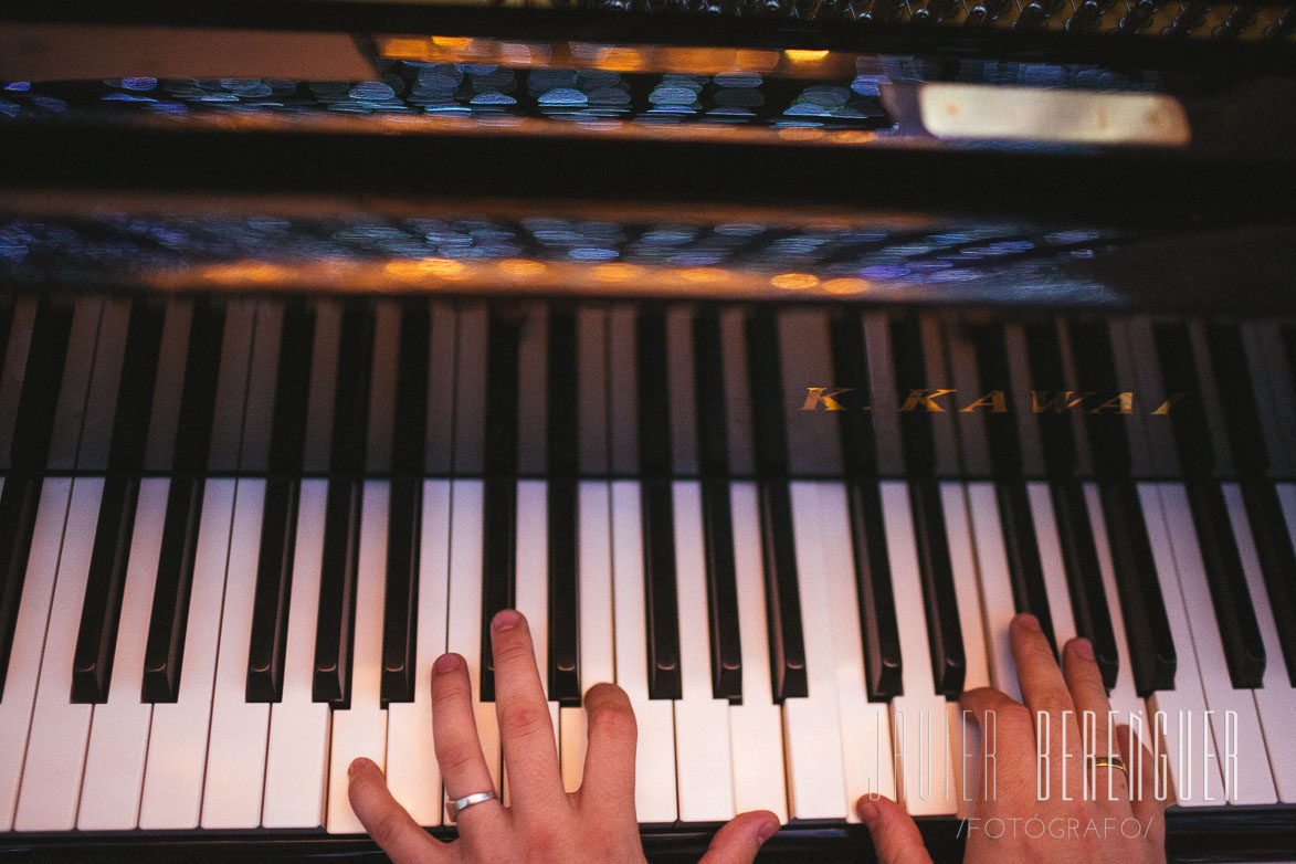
Operator: So which is further, the spot at pixel 535,201 or the white piano key at 365,667? Tell me briefly.
Robot: The white piano key at 365,667, I'd say.
Operator: Could you estimate how far the k. kawai logo at 996,400 is from the camera, in inches? Tell me briefly.
Robot: Roughly 13.7 in from the viewpoint.
Operator: What depth does the camera see the spot at pixel 1031,345 at, in inches? Tell me briefly.
Robot: The spot at pixel 1031,345 sits about 12.9 in away.
Operator: Roughly how far is the k. kawai logo at 996,400 from the spot at pixel 167,39 in the actual scene, in inches? Tell me briefly.
Robot: Roughly 12.3 in in a straight line.
Operator: 7.3 in — is the spot at pixel 564,410 closer than that to the camera? Answer yes or no.
Robot: no
Operator: What is the distance between the camera and the spot at pixel 167,39, in inches? Tell me briefly.
Robot: 11.3 in, roughly.
Operator: how far the white piano key at 365,667 from the spot at pixel 1031,345
Answer in inches. Tell me briefly.
Robot: Approximately 10.9 in.
